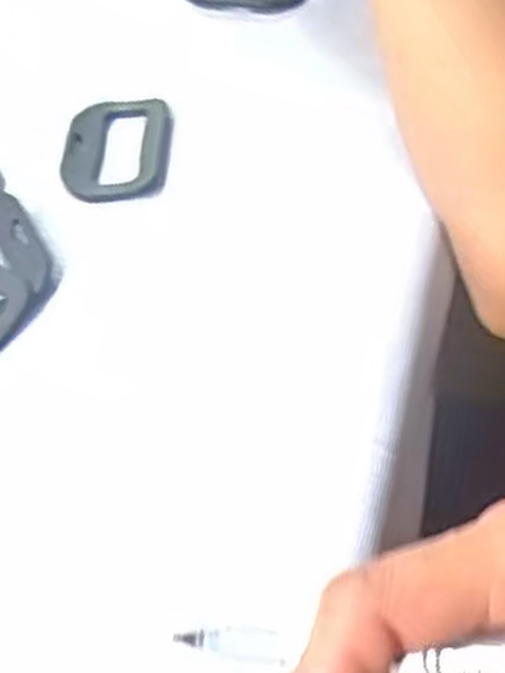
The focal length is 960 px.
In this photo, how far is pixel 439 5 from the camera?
36.5cm

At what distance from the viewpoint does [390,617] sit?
0.18m

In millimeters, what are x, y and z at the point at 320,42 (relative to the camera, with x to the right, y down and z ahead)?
(32, -136, 463)

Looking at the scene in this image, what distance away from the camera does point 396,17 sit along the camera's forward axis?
0.38 meters

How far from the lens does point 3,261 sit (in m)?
0.36

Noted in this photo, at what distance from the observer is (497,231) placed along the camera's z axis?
0.34m

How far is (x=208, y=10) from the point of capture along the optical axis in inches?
18.63

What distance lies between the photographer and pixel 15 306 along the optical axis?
1.144 ft

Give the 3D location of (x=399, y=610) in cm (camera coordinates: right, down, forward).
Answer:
(2.8, 5.2, 18.1)

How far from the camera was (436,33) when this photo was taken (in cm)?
36.0

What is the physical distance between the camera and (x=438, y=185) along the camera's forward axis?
356 millimetres

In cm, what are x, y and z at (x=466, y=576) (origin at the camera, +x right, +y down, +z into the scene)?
(4.1, 4.6, 18.2)
